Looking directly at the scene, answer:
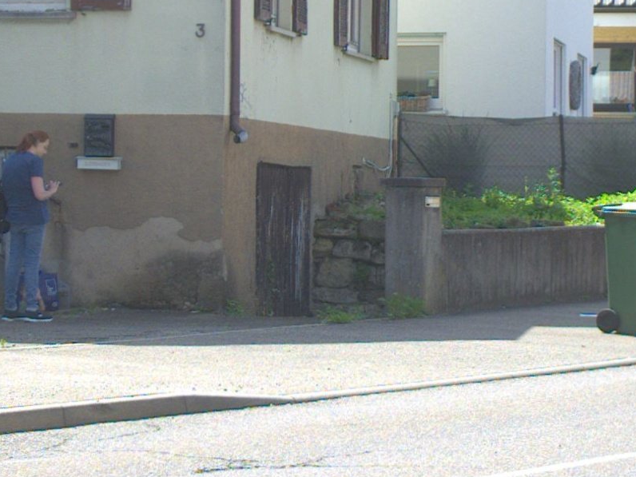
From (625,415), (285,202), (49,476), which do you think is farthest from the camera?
(285,202)

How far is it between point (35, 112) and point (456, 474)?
1280cm

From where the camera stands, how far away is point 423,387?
17760 mm

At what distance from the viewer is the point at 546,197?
2995 cm

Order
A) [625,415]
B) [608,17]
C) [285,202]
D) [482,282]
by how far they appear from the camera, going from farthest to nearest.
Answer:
1. [608,17]
2. [285,202]
3. [482,282]
4. [625,415]

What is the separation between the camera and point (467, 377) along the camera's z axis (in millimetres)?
18552

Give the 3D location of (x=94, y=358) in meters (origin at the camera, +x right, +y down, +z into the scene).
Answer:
(-1.51, 0.81, 18.55)

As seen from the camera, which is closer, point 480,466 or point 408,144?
point 480,466

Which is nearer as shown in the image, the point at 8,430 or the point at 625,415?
the point at 8,430

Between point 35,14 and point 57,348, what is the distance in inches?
248

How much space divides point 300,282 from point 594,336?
15.7ft

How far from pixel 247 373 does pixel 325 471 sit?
17.6ft

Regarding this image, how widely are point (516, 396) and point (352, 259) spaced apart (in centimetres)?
1099

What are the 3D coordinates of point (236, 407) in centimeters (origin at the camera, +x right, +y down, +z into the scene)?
(-47, 98, 1591)

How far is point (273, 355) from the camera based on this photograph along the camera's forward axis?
19.5 meters

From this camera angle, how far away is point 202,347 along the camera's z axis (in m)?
20.0

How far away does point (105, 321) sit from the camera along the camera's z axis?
23.1m

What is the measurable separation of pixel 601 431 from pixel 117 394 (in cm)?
291

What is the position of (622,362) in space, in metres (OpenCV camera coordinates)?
(2.22, 0.90, 20.08)

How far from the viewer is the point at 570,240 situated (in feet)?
84.2

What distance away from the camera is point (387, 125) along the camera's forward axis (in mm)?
31157

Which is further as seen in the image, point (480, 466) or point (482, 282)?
point (482, 282)

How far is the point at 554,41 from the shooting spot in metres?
35.7
